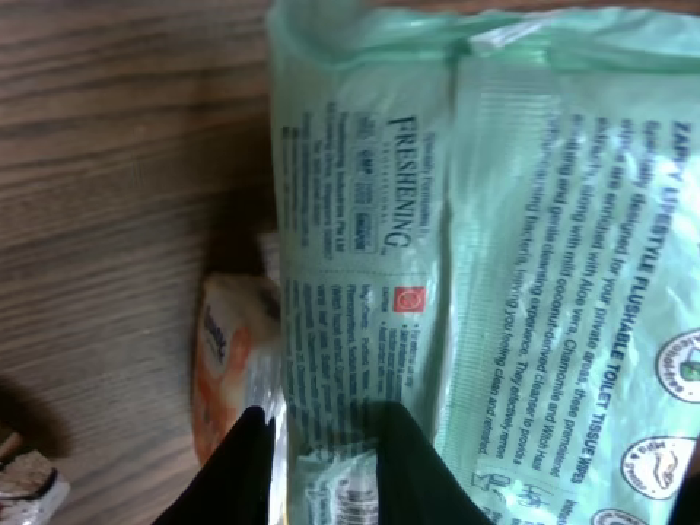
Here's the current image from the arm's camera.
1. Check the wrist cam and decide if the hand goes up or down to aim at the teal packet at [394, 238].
In the wrist camera frame, the gripper points at the teal packet at [394, 238] by going up.
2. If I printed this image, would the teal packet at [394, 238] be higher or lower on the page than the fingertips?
In the image, the teal packet at [394, 238] appears higher than the fingertips.
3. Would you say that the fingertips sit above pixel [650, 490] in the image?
Yes.
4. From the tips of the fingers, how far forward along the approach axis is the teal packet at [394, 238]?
Only counting the approach direction, the teal packet at [394, 238] is forward of the fingertip plane by 13 millimeters.
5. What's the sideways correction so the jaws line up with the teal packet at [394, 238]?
The lateral offset of the teal packet at [394, 238] from the gripper fingertips is 15 millimeters right.
